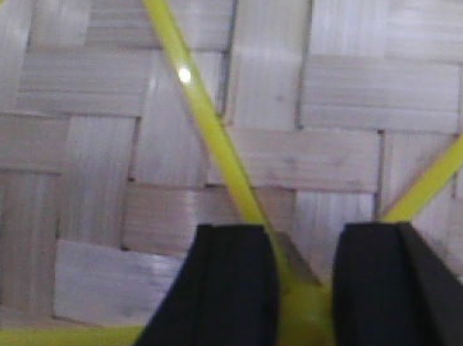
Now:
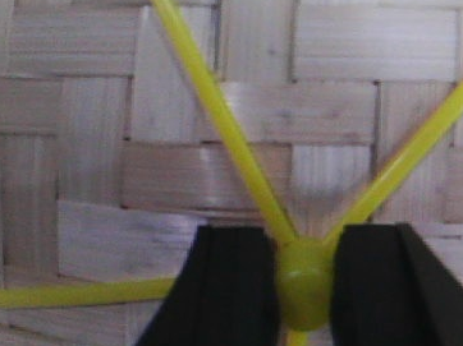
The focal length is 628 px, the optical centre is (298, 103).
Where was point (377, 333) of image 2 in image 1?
on the gripper
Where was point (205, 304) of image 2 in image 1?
on the gripper
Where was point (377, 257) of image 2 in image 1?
on the gripper
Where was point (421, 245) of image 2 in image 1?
on the gripper
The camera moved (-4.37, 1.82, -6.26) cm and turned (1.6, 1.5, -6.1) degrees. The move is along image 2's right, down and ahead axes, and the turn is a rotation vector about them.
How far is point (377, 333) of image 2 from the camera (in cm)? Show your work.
Same point in image 1: it moves with the camera, so can't triangulate
Estimated depth ≈ 8.8 cm
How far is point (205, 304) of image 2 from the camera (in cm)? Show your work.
Same point in image 1: it moves with the camera, so can't triangulate
Estimated depth ≈ 8.9 cm
